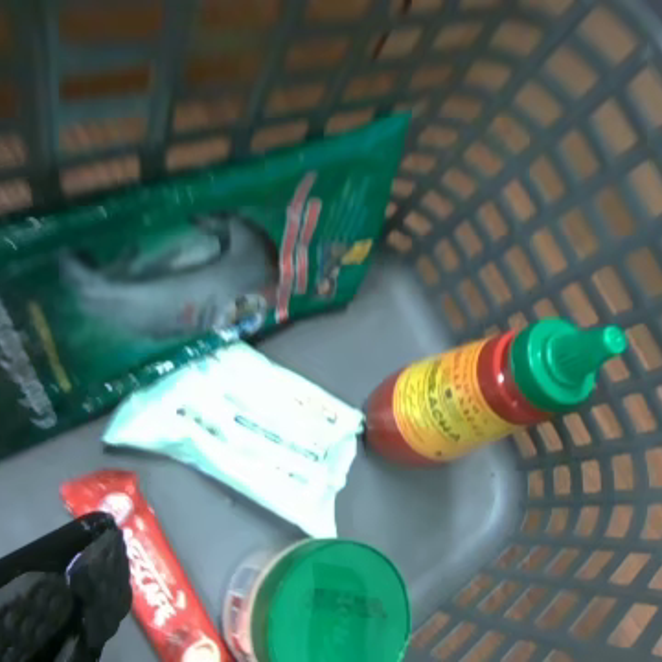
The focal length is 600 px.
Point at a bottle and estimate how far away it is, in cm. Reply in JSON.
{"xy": [491, 387], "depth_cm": 27.4}
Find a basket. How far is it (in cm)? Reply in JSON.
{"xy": [622, 194], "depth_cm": 29.4}
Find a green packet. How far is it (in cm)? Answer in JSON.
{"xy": [0, 328], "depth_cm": 21.5}
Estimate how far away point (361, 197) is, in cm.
29.5
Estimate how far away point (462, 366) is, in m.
0.291
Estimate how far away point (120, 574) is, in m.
0.095
